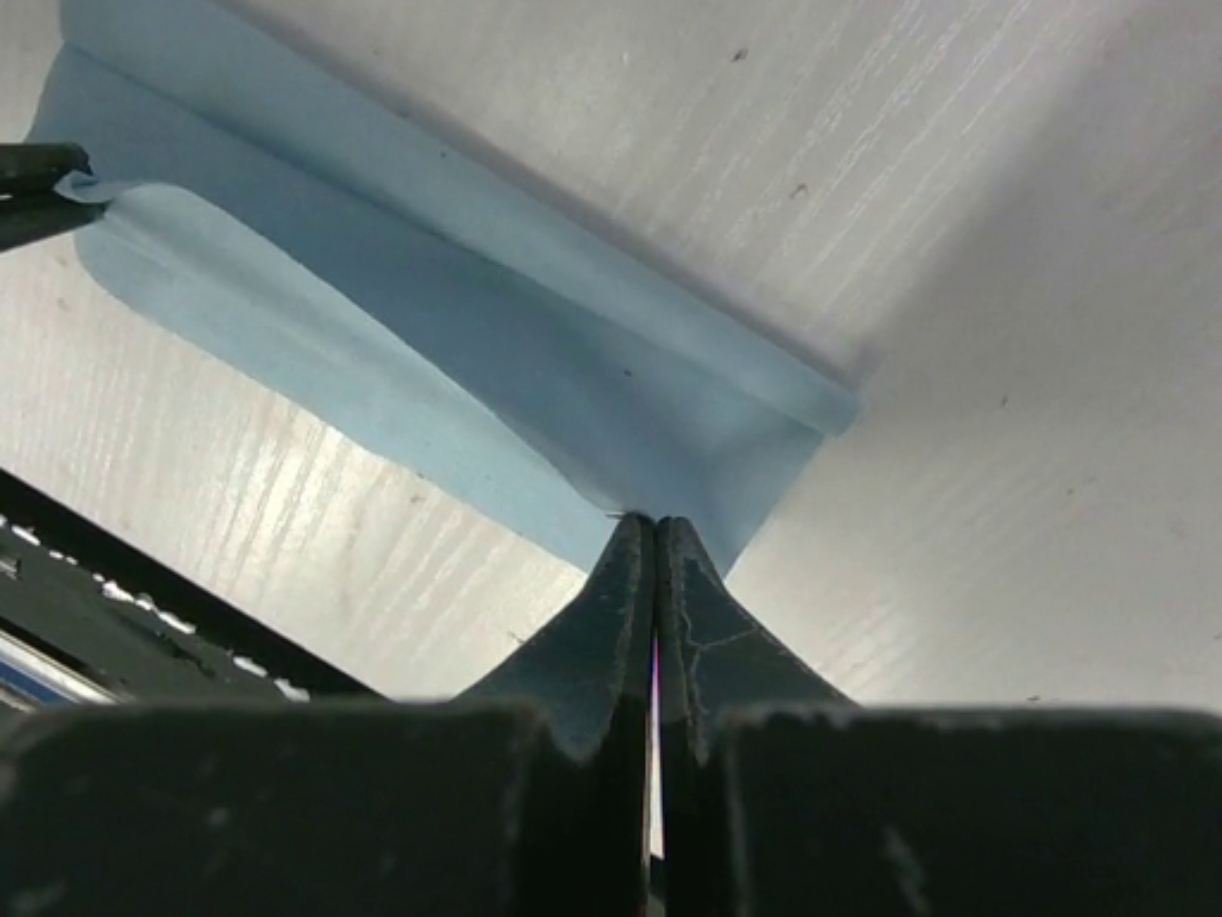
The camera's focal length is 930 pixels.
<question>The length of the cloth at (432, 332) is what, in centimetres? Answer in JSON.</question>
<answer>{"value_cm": 14.2}</answer>
